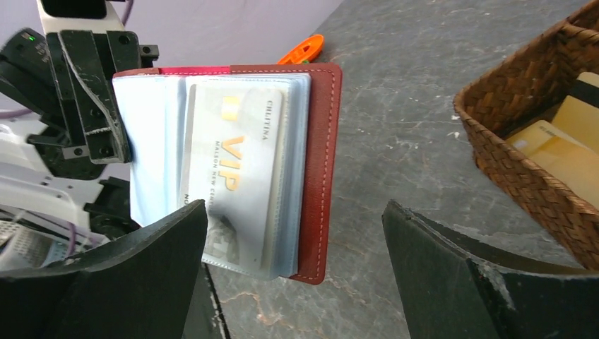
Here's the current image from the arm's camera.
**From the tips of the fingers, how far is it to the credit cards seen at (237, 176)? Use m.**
approx 0.031 m

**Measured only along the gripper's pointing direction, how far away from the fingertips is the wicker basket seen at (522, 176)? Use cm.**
4.1 cm.

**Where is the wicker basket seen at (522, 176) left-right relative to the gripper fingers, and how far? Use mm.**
Approximately 148 mm to the right.

